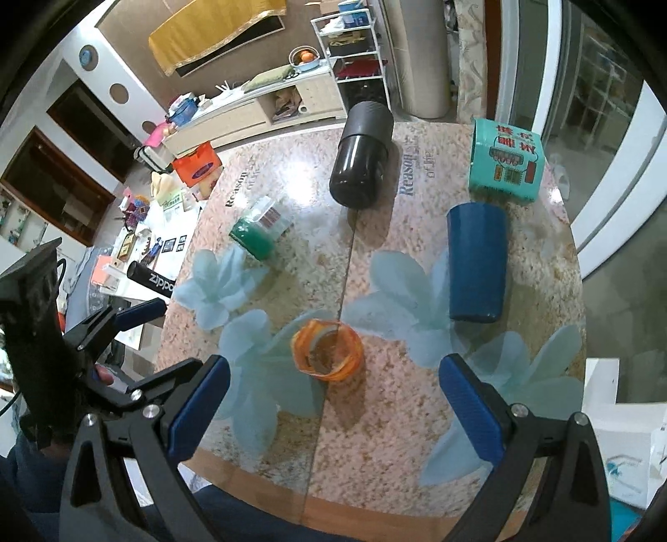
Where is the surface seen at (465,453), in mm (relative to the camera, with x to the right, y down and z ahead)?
(143, 187, 209)

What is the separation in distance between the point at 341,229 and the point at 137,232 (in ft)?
4.103

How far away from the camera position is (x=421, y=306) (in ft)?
0.934

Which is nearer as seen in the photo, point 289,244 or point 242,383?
point 242,383

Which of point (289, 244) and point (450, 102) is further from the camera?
point (450, 102)

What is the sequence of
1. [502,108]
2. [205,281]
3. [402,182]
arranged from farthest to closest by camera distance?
[502,108] → [205,281] → [402,182]

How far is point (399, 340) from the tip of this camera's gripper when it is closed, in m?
0.168

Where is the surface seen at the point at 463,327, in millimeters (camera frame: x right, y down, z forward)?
(146, 49, 262)

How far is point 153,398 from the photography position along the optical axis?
0.106 meters

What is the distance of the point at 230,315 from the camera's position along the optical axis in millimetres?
355

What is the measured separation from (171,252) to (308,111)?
1.424 metres

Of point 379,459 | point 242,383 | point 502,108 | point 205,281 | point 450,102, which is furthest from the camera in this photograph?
point 450,102

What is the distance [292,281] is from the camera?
34.5 cm

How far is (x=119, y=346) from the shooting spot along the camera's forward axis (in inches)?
56.71

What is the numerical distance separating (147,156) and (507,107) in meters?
3.093

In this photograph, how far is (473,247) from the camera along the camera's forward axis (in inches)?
8.91

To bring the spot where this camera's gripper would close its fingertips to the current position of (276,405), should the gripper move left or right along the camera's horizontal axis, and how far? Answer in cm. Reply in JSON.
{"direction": "left", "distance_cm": 7.5}

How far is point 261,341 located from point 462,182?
14.47 inches

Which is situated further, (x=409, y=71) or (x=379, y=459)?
(x=409, y=71)

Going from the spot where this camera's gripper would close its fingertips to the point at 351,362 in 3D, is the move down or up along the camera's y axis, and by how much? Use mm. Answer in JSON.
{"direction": "down", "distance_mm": 52}

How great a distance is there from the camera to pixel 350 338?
0.294 meters

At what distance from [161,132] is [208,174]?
1914mm

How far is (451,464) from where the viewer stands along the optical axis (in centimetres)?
20.9

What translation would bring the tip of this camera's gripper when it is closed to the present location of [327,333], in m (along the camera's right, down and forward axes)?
(-0.011, 0.023, 0.176)

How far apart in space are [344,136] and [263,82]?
1670 millimetres

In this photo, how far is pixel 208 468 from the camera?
277mm

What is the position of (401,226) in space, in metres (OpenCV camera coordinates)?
(0.088, -0.077, 0.328)
